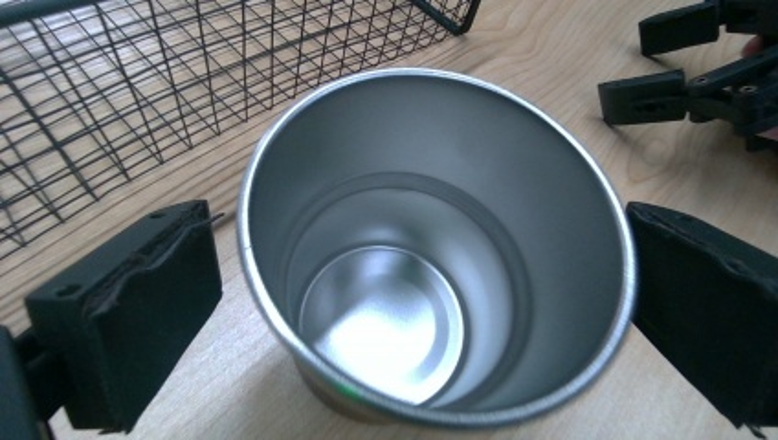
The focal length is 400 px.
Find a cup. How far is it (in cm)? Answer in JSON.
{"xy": [432, 248], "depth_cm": 14.3}
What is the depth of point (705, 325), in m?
0.07
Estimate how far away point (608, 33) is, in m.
0.28
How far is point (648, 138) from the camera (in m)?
0.23
